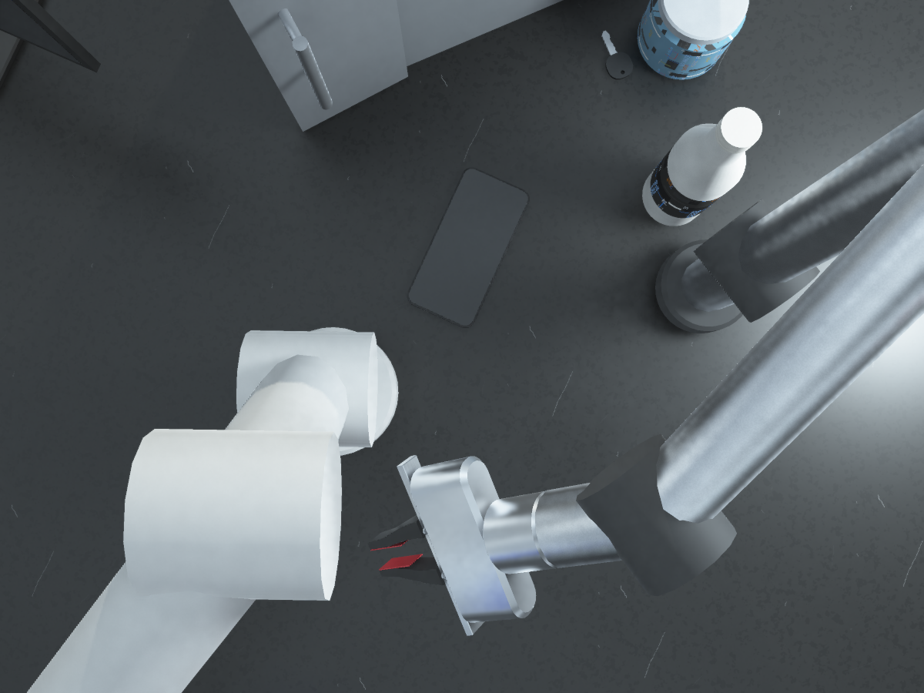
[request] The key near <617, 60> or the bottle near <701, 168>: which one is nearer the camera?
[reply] The bottle
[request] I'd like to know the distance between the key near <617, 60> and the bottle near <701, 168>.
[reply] 0.221 m
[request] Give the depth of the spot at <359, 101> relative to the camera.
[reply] 0.955 m
